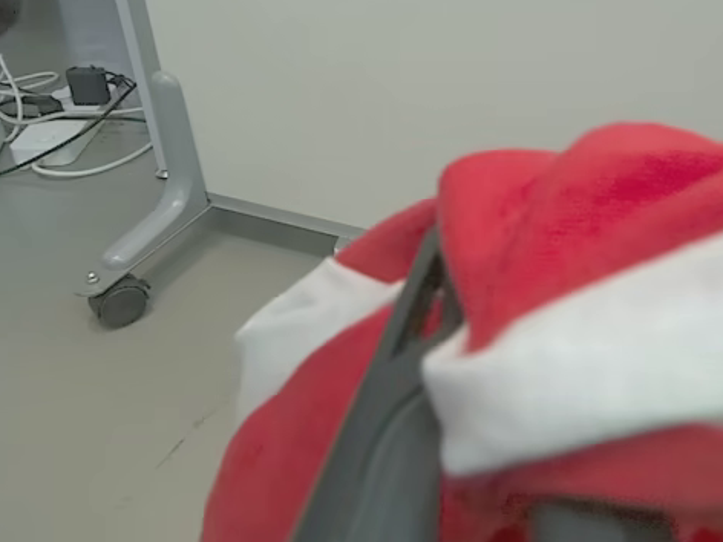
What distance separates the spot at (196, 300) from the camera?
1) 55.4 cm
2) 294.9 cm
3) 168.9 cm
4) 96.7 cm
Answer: 4) 96.7 cm
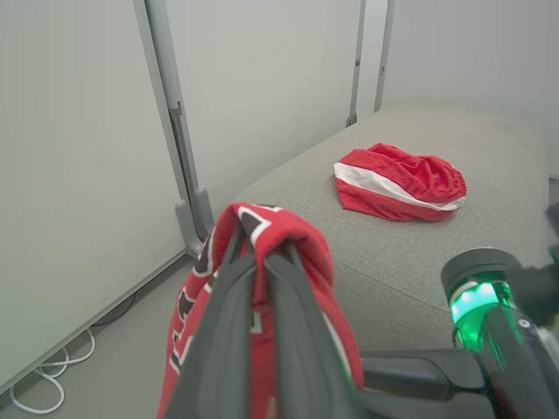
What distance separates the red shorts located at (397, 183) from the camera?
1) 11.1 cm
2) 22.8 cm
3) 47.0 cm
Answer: 3) 47.0 cm
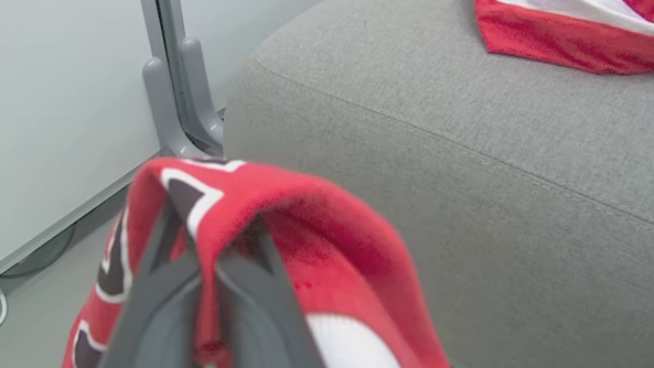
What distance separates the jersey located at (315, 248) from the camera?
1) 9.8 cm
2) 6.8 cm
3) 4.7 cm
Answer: 1) 9.8 cm
